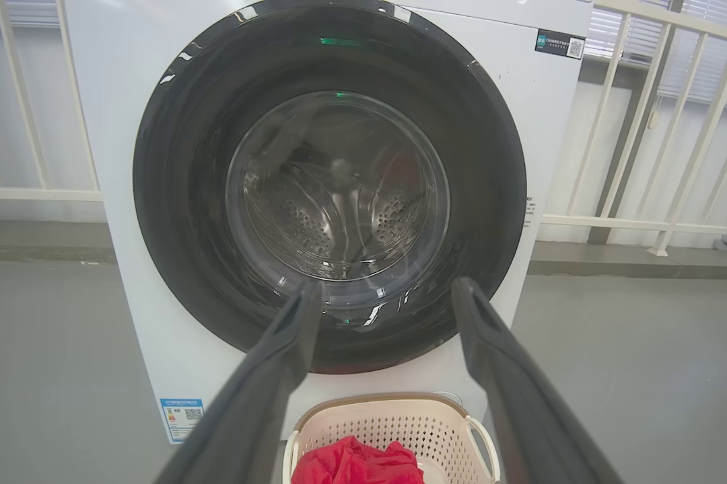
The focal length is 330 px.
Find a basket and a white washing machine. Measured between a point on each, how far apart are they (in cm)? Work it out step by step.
Basket: at (417, 419), depth ≈ 61.4 cm
White washing machine: at (324, 133), depth ≈ 43.2 cm
Offset in the image plane ≈ 49.0 cm
Depth offset = 61.4 − 43.2 = 18.2 cm
Total distance = √(offset in the image plane² + depth offset²) = √(49.0² + 18.2²) = 52.3 cm
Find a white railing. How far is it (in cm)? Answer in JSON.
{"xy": [684, 22], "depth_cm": 126.2}
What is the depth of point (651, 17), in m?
1.26
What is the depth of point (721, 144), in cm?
160.0
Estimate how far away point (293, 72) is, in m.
0.36
